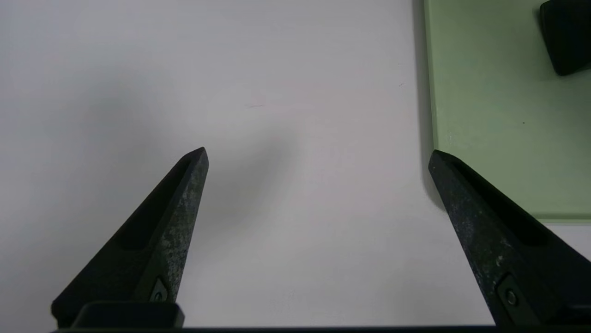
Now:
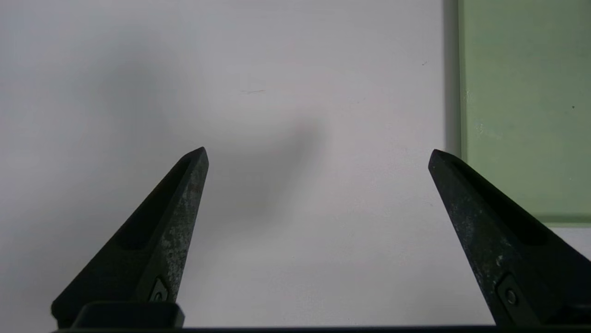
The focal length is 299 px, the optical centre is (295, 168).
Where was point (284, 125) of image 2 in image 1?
[278, 137]
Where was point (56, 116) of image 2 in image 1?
[66, 129]
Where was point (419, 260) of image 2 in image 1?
[403, 258]
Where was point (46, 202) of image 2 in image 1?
[52, 210]
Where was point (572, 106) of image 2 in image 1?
[524, 121]
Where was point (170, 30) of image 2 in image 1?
[175, 55]
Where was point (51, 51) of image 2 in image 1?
[65, 72]
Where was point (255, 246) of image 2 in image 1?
[252, 248]
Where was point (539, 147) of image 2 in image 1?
[500, 155]
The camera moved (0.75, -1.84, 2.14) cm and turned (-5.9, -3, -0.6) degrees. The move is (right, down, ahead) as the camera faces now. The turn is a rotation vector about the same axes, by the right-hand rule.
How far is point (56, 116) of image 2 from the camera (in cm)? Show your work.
In image 1: (66, 129)
Lens distortion: small
Corrected for the turn = (66, 129) rotated by (5.9, 3, 0.6) degrees = (86, 97)
Disparity in x = 86 - 56 = 30 px
Pixels from centre = 86 - 295 = -209 px
Depth = (focal length * move right - pixels from centre * move ahead) / disparity = (299 * 0.75 - (-209) * 2.14) / 30 = (224.25 - (-447.26)) / 30 = 671.51 / 30 = 22.4 cm
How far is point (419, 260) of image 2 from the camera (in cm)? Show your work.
In image 1: (403, 258)
Lens distortion: small
Corrected for the turn = (403, 258) rotated by (5.9, 3, 0.6) degrees = (417, 228)
Disparity in y = 228 - 260 = -32 px
Pixels from centre = 228 - 168 = 60 px
Depth = (focal length * move down - pixels from centre * move ahead) / disparity = (299 * (-1.84) - 60 * 2.14) / (-32) = (-550.16 - 128.4) / (-32) = -678.56 / (-32) = 21.2 cm
